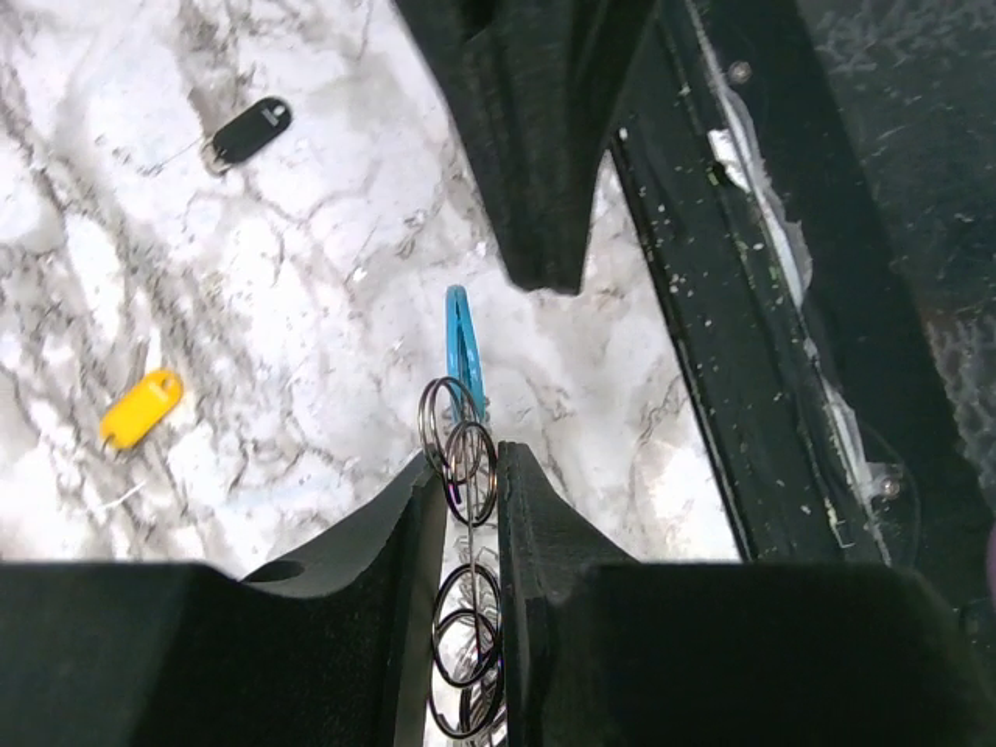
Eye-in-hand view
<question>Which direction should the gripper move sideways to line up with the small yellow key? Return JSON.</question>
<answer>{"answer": "left"}</answer>
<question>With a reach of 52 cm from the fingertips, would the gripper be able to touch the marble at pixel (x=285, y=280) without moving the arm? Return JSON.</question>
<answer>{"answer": true}</answer>
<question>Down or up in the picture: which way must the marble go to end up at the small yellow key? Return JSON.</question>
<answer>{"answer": "down"}</answer>
